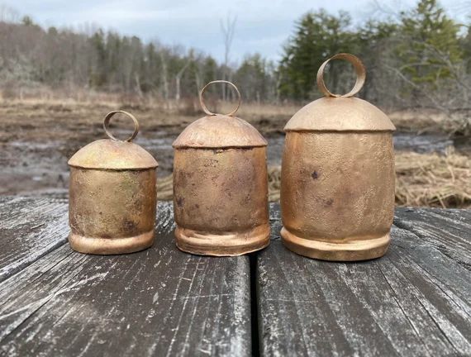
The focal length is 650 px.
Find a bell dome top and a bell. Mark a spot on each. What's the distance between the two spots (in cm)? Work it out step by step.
Bell dome top: pixel (340, 107), depth ≈ 42.4 cm
Bell: pixel (338, 175), depth ≈ 41.9 cm
Gap across the image ≈ 4.4 cm
Depth gap = 42.4 - 41.9 = 0.5 cm
Total distance = √(gap across the image² + depth gap²) = √(4.4² + 0.5²) = 4.4 cm
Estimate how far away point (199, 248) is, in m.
0.43
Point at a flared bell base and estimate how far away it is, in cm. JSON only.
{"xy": [336, 248], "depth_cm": 42.1}
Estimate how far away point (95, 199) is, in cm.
43.3
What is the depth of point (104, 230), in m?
0.43
